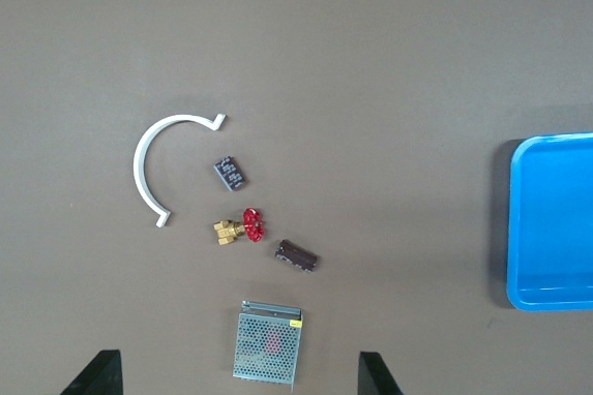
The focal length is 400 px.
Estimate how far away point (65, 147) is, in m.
0.636
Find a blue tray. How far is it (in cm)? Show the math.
Location: (550, 229)
Endpoints: (550, 135), (550, 310)
Apparent size = 310 - 135 = 175 px
True size: about 26.2 cm
Depth = focal length * true size / apparent size = 400 * 26.2 / 175 = 59.9 cm
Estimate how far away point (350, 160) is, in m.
0.616
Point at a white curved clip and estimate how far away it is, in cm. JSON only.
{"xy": [141, 151], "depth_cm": 61.0}
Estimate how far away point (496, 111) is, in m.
0.593
